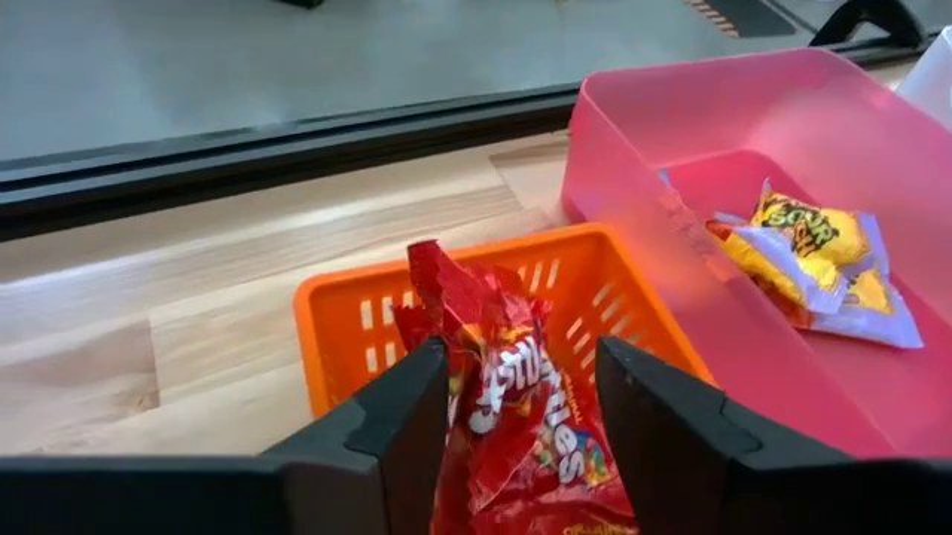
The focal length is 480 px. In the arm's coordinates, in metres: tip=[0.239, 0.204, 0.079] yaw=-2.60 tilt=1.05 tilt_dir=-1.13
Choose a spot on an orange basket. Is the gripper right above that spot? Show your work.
Orange basket: at (342, 321)
Where the gripper would land: (468, 470)
Gap right in the picture ≈ -0.048 m
Gap up in the picture ≈ 0.031 m
Picture right, in the arm's axes = (cos(yaw), sin(yaw)) = (cos(-2.60), sin(-2.60)) = (-0.857, -0.516)
Picture up, in the arm's axes = (-sin(yaw), cos(yaw)) = (0.516, -0.857)
Move = gap right × picture right + gap up × picture up = -0.048 × (-0.857, -0.516) + 0.031 × (0.516, -0.857) = (0.057, -0.002) m
New position = tip + move = (0.239, 0.204) + (0.057, -0.002) = (0.296, 0.202) m
Length of the move = √(0.057² + (-0.002)²) = 0.057 m
Lined up (within 0.02 m)? 0.057 ≥ 0.02, so no
